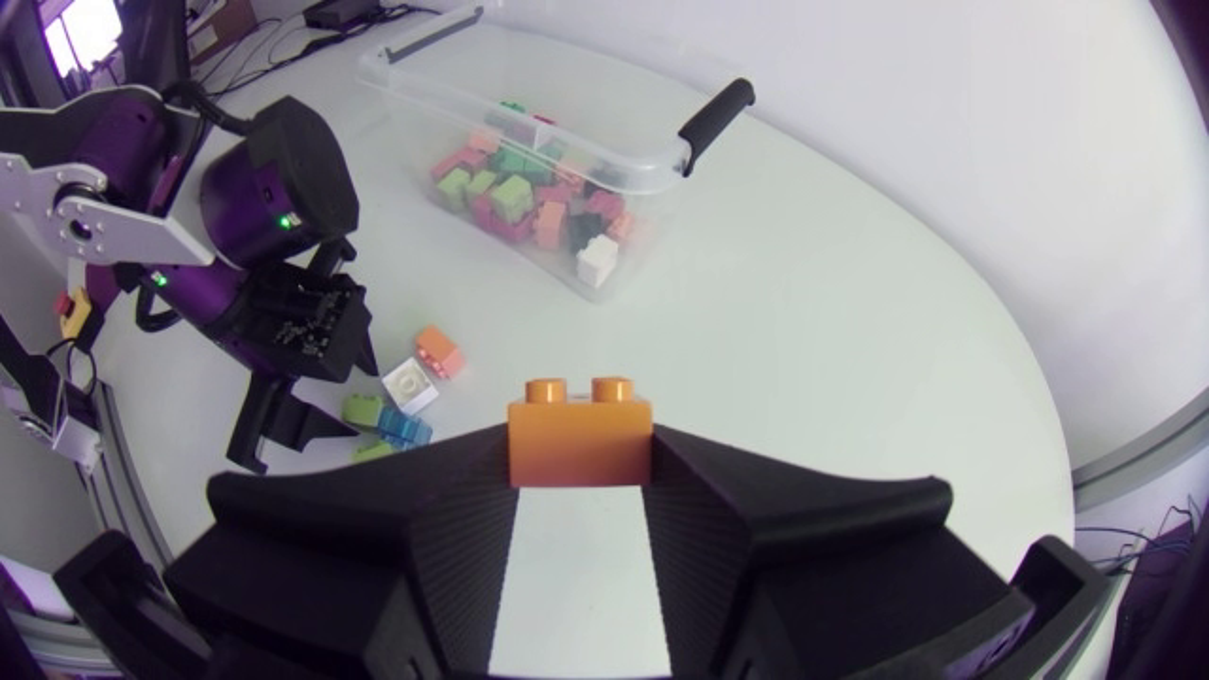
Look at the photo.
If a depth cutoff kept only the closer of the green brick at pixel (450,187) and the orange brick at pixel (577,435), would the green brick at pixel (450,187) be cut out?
Yes.
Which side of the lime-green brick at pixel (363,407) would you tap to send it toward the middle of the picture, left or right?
Left.
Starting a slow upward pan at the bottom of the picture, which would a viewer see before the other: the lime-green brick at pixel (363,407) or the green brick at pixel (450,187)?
The lime-green brick.
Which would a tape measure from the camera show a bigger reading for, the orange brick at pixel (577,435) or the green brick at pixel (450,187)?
The green brick.
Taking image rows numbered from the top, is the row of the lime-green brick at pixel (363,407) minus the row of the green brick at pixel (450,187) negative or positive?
Positive.
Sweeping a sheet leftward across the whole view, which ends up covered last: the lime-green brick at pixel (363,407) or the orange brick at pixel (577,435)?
The lime-green brick.
